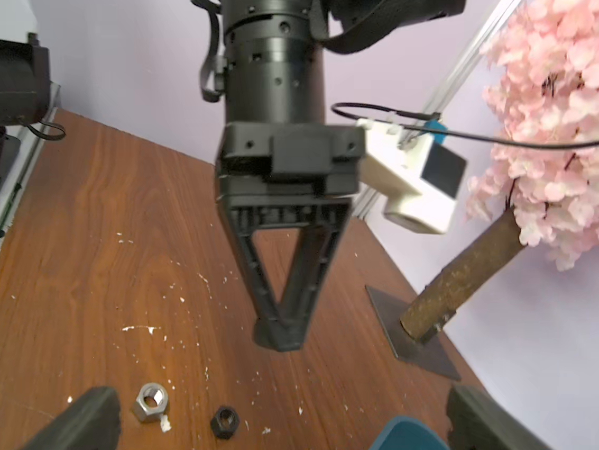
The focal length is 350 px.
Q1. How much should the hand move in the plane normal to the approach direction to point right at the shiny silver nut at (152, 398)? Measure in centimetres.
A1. left 10.9 cm, down 19.0 cm

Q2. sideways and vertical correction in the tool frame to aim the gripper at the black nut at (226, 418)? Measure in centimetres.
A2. left 4.7 cm, down 22.4 cm

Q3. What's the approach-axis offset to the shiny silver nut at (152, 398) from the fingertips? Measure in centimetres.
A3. 14.5 cm

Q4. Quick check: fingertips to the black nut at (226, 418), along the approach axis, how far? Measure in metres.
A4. 0.151 m

